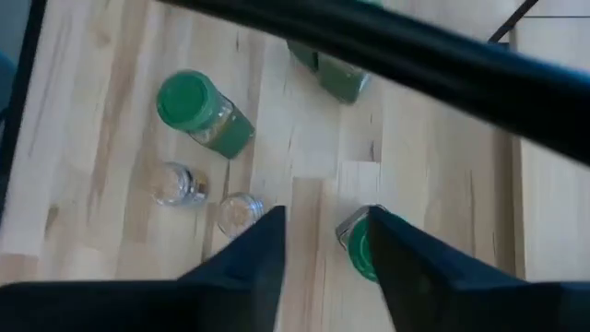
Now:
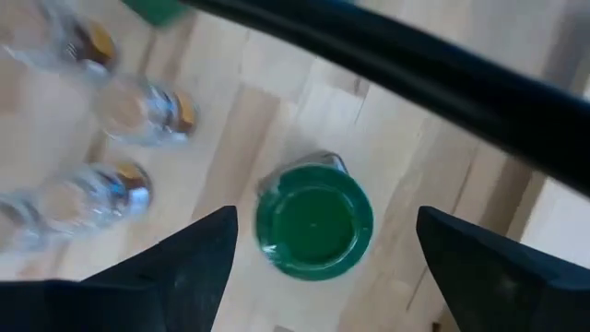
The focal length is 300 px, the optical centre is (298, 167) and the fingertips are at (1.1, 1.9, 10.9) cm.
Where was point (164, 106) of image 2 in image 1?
[258, 207]
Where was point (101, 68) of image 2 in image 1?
[202, 194]
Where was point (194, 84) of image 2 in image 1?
[263, 185]
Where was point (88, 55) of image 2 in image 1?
[197, 189]
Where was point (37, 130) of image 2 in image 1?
[163, 250]
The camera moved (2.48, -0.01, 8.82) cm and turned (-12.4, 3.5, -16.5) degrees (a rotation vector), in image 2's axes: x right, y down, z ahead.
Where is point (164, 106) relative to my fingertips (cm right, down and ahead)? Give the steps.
Match in image 1: (258, 207)
Lens distortion: small
Without the rotation = (258, 207) rotated by (12.4, -3.5, 16.5) degrees = (239, 127)
Disparity in x = 239 - 164 = 75 px
Pixels from centre = 239 - 298 = -59 px
Depth = (focal length * move right - pixels from centre * move ahead) / disparity = (300 * 2.48 - (-59) * 8.82) / 75 = (744 - (-520.38)) / 75 = 1264.38 / 75 = 16.9 cm
Right of the camera = (x - centre x) * depth / focal length = (164 - 298) * 16.9 / 300 = -7.5 cm
Down from the camera = (y - centre y) * depth / focal length = (106 - 167) * 16.9 / 300 = -3.4 cm
From the fingertips = (right, down, depth) - fingertips = (-7.5, -3.4, 16.9) - (1.1, 1.9, 10.9) = (-8.6, -5.3, 6.0) cm
Is that point where the fingertips would close? no
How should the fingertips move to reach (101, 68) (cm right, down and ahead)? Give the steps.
Match in image 1: (202, 194)
Lens distortion: small
Without the rotation = (202, 194) rotated by (12.4, -3.5, 16.5) degrees = (186, 97)
Disparity in x = 186 - 101 = 85 px
Pixels from centre = 186 - 298 = -112 px
Depth = (focal length * move right - pixels from centre * move ahead) / disparity = (300 * 2.48 - (-112) * 8.82) / 85 = (744 - (-987.84)) / 85 = 1731.84 / 85 = 20.4 cm
Right of the camera ~ -13.6 cm
Down from the camera ~ -6.8 cm
From the fingertips = (right, down, depth) - fingertips = (-13.6, -6.8, 20.4) - (1.1, 1.9, 10.9) = (-14.7, -8.7, 9.5) cm
Is that point where the fingertips would close? no
